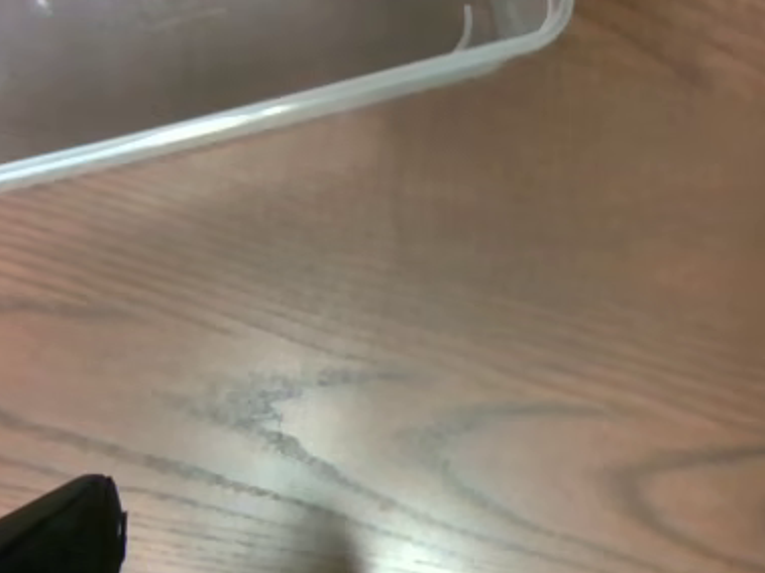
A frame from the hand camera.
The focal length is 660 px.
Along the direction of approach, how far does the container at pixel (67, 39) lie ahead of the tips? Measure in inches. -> 9.9 inches
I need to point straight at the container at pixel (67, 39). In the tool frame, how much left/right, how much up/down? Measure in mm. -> left 195 millimeters; up 35 millimeters
